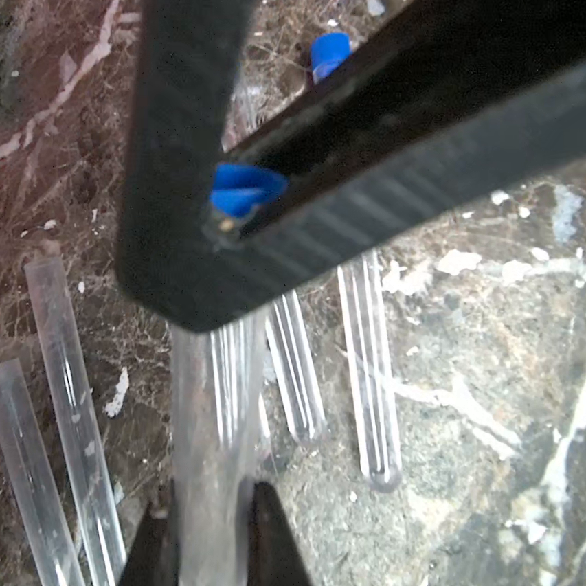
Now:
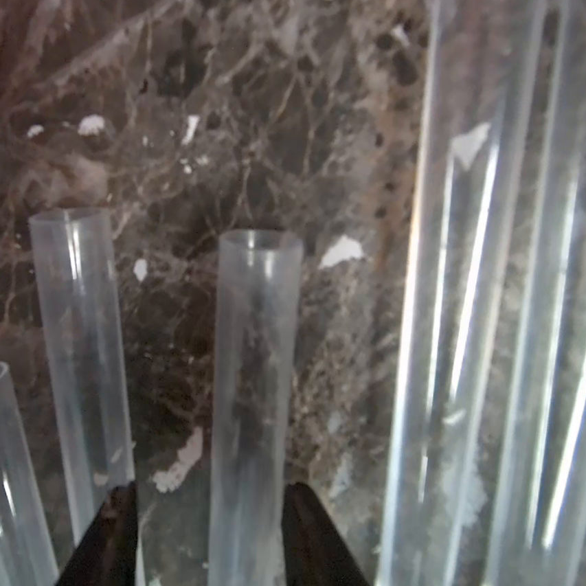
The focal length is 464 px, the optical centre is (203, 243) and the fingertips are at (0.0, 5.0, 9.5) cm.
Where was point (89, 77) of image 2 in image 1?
[47, 203]
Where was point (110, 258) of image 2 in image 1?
[66, 285]
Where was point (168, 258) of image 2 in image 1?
[94, 277]
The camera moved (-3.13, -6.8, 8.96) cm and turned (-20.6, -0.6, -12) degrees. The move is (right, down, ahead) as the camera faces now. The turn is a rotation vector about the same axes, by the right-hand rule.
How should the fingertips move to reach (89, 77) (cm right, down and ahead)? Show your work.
Same point in image 1: (47, 203)
Lens distortion: small, but non-square pixels can throw off triangulation
Depth ≈ 9.0 cm
Right of the camera ≈ -2.2 cm
Down from the camera ≈ -3.0 cm
Offset = (right, down, depth) − fingertips = (-2.2, -3.0, 9.0) − (0.0, 5.0, 9.5) = (-2.2, -8.0, -0.5) cm
Between the fingers? no
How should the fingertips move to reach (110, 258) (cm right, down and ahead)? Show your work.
Same point in image 1: (66, 285)
Lens distortion: small
Without the rotation = (66, 285) rotated by (20.6, 0.6, 12) degrees = (77, 85)
Shift in y = 85 − 258 = -173 px
Pixels from centre = 85 − 243 = -158 px
Depth = (focal length × move down − pixels from centre × move ahead) / shift = (464 × (-6.8) − (-158) × 8.96) / (-173) = (-3155.2 − (-1415.68)) / (-173) = -1739.52 / (-173) = 10.1 cm
Right of the camera = (x − centre x) × depth / focal length = (110 − 203) × 10.1 / 464 = -2.0 cm
Down from the camera = (y − centre y) × depth / focal length = (258 − 243) × 10.1 / 464 = 0.3 cm
Offset = (right, down, depth) − fingertips = (-2.0, 0.3, 10.1) − (0.0, 5.0, 9.5) = (-2.0, -4.7, 0.6) cm
Between the fingers? no
